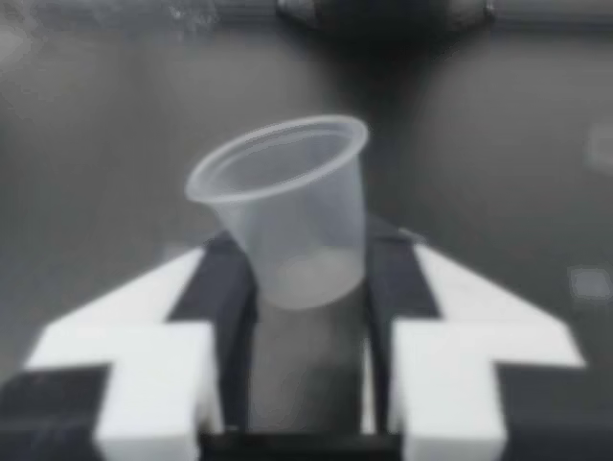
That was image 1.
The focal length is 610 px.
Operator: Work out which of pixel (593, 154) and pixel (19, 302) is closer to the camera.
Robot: pixel (19, 302)
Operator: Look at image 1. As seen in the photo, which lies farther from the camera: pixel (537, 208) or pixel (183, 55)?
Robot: pixel (183, 55)
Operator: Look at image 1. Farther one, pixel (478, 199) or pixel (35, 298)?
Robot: pixel (478, 199)
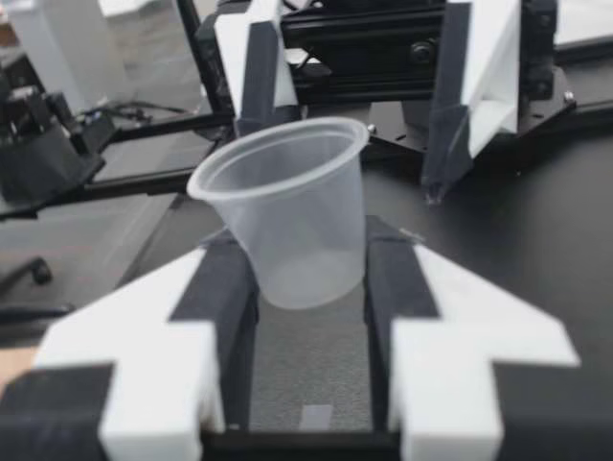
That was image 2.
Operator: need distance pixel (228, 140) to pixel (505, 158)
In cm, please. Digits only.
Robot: 36.9
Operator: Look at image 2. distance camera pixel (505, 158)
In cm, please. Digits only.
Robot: 56.9
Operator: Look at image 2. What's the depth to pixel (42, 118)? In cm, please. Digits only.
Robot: 68.8
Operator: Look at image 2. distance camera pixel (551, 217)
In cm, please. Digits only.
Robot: 47.9
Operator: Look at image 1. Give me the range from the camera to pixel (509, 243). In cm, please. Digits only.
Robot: 35.7
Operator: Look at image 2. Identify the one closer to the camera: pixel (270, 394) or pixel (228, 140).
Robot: pixel (270, 394)
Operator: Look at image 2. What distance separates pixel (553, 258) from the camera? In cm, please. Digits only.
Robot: 43.9
